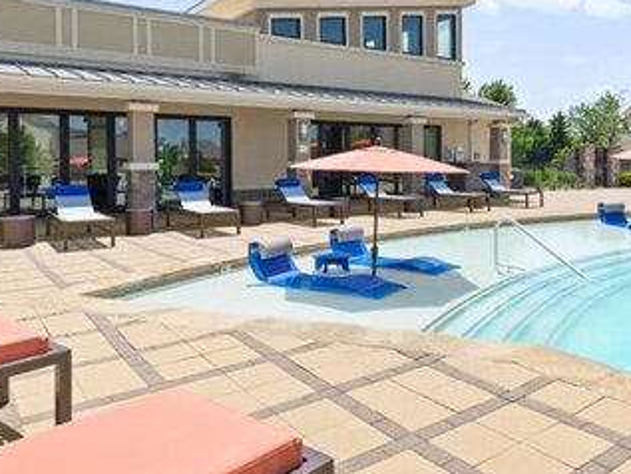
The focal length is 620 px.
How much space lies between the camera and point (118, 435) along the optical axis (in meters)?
2.58

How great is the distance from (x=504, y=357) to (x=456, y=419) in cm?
118

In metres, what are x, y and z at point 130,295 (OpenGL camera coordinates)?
(-2.24, -0.71, -8.37)

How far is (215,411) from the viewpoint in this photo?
2701 mm

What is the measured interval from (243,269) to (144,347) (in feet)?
14.4

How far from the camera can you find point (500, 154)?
2237 cm

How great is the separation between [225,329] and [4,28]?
12099 millimetres

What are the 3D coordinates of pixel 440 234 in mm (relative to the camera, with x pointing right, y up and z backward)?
(2803, 67, -13561)

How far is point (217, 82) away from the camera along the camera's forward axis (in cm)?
1672

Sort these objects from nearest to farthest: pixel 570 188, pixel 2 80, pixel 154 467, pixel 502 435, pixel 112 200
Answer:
pixel 154 467, pixel 502 435, pixel 2 80, pixel 112 200, pixel 570 188

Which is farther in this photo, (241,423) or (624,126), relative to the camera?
(624,126)

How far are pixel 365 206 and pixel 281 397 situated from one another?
1409 cm

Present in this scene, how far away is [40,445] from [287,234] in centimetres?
1045

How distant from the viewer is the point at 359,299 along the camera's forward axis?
8.09 m

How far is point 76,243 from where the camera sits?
40.3ft

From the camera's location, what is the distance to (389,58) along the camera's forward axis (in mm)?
20529

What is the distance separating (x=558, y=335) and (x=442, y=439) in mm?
4395

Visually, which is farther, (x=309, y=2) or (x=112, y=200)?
(x=309, y=2)

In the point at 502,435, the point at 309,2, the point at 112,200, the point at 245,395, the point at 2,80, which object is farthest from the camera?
the point at 309,2

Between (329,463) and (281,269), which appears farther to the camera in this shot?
(281,269)

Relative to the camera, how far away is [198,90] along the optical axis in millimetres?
14792

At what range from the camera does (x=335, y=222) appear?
1513 cm

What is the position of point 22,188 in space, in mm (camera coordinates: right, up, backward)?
(-6481, 1155, -15540)
